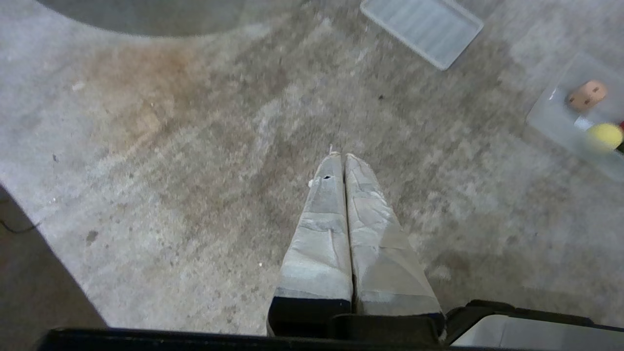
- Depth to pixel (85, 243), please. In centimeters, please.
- 61.8 cm.
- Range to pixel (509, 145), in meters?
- 0.715 m.
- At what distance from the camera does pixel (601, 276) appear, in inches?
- 25.6 in.
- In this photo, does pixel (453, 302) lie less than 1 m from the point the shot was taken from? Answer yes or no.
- Yes.
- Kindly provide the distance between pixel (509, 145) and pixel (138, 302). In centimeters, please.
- 85.2 cm.
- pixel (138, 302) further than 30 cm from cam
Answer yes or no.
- Yes.
